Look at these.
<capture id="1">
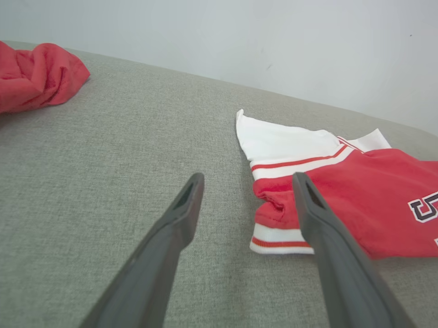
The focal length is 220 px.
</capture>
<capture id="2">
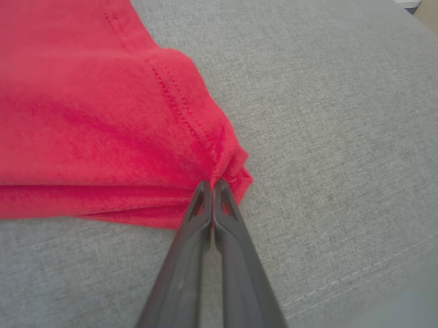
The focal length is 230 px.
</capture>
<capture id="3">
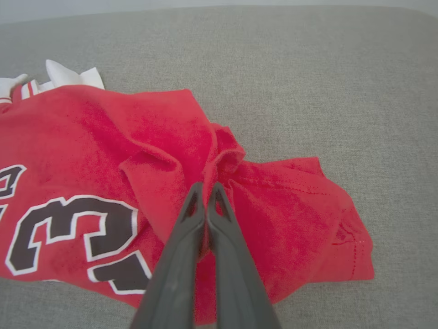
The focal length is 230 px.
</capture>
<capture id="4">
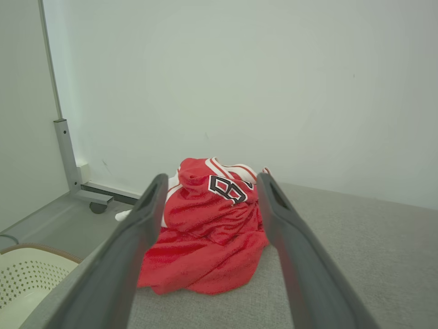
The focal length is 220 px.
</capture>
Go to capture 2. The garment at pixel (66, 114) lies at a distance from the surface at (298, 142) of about 11.3 cm.
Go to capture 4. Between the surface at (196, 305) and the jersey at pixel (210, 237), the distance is 7.5 cm.
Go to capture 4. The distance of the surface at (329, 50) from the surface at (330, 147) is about 25.7 cm.
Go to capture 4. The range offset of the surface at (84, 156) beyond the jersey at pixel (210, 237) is 66.3 cm.
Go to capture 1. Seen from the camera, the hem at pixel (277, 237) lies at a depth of 13.1 cm.
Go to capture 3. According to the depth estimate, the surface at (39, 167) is 15.1 cm from the camera.
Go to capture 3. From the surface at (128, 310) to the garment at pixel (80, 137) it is 12.4 cm.
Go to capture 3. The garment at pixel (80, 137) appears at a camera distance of 16.1 cm.
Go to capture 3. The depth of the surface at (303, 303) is 13.1 cm.
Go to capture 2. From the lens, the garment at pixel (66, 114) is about 10.4 cm away.
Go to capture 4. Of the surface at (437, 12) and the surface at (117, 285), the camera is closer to the surface at (117, 285).
